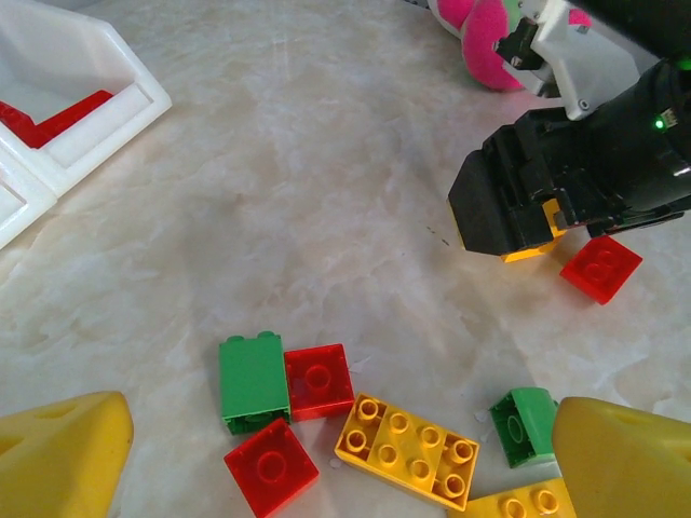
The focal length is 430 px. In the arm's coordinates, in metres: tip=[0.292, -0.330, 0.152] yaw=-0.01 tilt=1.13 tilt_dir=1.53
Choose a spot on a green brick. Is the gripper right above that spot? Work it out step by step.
Green brick: at (253, 381)
Going straight down, the gripper lands at: (319, 513)
Gap right in the picture ~ -0.036 m
Gap up in the picture ~ 0.051 m
Picture right, in the arm's axes = (cos(yaw), sin(yaw)) = (cos(-0.01), sin(-0.01)) = (1.000, -0.010)
Picture up, in the arm's axes = (-sin(yaw), cos(yaw)) = (0.010, 1.000)
Move = gap right * picture right + gap up * picture up = -0.036 * (1.000, -0.010) + 0.051 * (0.010, 1.000) = (-0.035, 0.051) m
Target = tip + move = (0.292, -0.330) + (-0.035, 0.051) = (0.257, -0.279) m
Length of the move = sqrt((-0.035)**2 + 0.051**2) = 0.062 m
Lined up (within 0.02 m)? 0.062 >= 0.02, so no
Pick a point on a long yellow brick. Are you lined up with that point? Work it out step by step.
Long yellow brick: at (408, 449)
Going straight down, the gripper lands at: (319, 513)
Gap right in the picture ~ 0.040 m
Gap up in the picture ~ 0.024 m
Picture right, in the arm's axes = (cos(yaw), sin(yaw)) = (cos(-0.01), sin(-0.01)) = (1.000, -0.010)
Picture up, in the arm's axes = (-sin(yaw), cos(yaw)) = (0.010, 1.000)
Move = gap right * picture right + gap up * picture up = 0.040 * (1.000, -0.010) + 0.024 * (0.010, 1.000) = (0.040, 0.024) m
Target = tip + move = (0.292, -0.330) + (0.040, 0.024) = (0.332, -0.306) m
Length of the move = sqrt(0.040**2 + 0.024**2) = 0.047 m
Lined up (within 0.02 m)? 0.047 >= 0.02, so no
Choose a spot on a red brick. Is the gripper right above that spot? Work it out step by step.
Red brick: at (600, 268)
Going straight down, the gripper lands at: (319, 513)
Gap right in the picture ~ 0.173 m
Gap up in the picture ~ 0.135 m
Picture right, in the arm's axes = (cos(yaw), sin(yaw)) = (cos(-0.01), sin(-0.01)) = (1.000, -0.010)
Picture up, in the arm's axes = (-sin(yaw), cos(yaw)) = (0.010, 1.000)
Move = gap right * picture right + gap up * picture up = 0.173 * (1.000, -0.010) + 0.135 * (0.010, 1.000) = (0.174, 0.133) m
Target = tip + move = (0.292, -0.330) + (0.174, 0.133) = (0.466, -0.197) m
Length of the move = sqrt(0.174**2 + 0.133**2) = 0.219 m
Lined up (within 0.02 m)? 0.219 >= 0.02, so no
